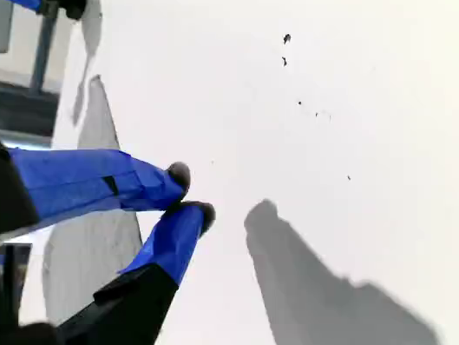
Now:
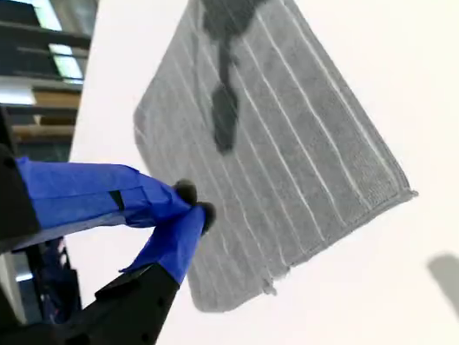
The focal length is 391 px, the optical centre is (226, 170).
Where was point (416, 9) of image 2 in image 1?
[156, 134]
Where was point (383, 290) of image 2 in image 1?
out of view
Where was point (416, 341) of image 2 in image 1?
out of view
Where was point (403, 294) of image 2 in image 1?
out of view
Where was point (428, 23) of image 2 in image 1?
[159, 146]
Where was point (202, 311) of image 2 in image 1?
out of view
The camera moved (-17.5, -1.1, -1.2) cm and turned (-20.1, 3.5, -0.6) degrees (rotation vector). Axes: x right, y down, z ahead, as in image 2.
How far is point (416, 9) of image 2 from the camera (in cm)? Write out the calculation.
Match in image 1: (156, 134)
Lens distortion: small
Corrected for the turn = (156, 134) rotated by (20.1, -3.5, 0.6) degrees = (123, -18)
Shift in x = 123 − 416 = -293 px
Pixels from centre = 123 − 226 = -103 px
Depth = (focal length × move right − pixels from centre × move ahead) / shift = (391 × (-17.5) − (-103) × (-1.2)) / (-293) = (-6842.5 − 123.6) / (-293) = -6966.1 / (-293) = 23.8 cm
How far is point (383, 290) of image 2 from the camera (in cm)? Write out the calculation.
Match in image 1: out of view, so can't triangulate
Depth by eye ≈ 26.5 cm
